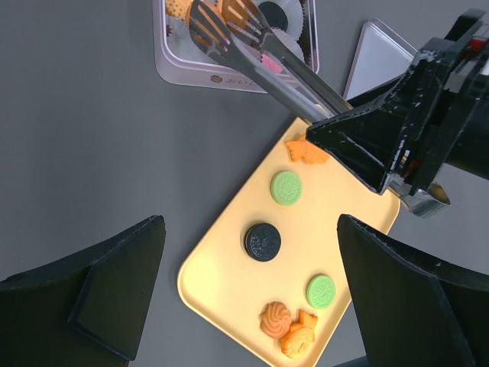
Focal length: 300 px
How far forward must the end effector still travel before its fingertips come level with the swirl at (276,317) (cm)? 2.6 cm
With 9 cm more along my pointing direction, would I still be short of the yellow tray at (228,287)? no
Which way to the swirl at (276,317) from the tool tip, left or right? right
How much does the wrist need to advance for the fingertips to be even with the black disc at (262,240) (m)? 0.096 m
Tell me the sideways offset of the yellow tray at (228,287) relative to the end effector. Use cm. 2.5 cm left
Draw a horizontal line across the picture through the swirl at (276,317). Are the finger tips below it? no
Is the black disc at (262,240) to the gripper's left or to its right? right
